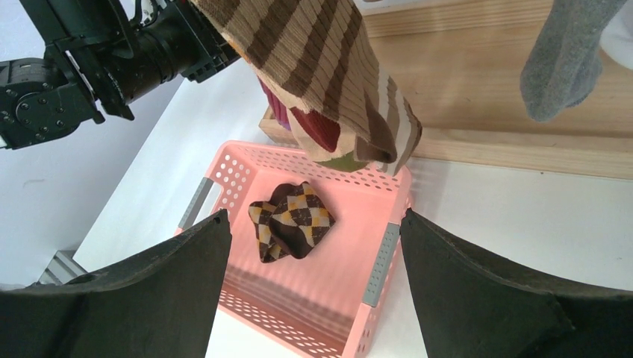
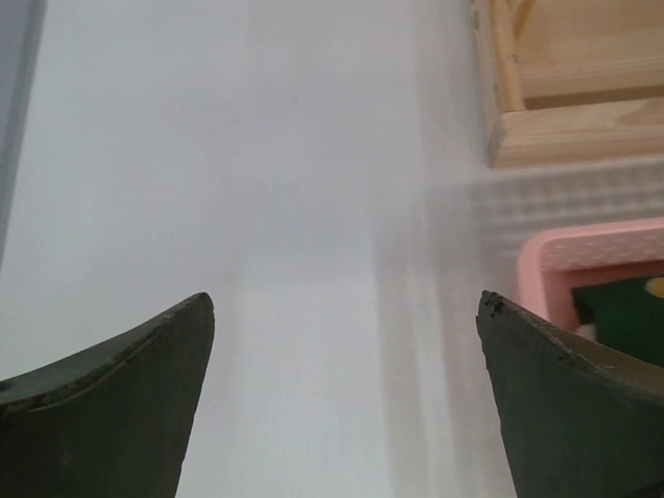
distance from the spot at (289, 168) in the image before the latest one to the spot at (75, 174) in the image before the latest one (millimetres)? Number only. 550
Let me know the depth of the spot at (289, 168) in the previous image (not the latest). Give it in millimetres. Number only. 482
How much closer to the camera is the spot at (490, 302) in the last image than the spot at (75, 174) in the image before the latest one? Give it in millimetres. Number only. 575
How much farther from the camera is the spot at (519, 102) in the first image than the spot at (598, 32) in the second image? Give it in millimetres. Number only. 63
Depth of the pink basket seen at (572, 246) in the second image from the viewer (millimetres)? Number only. 231
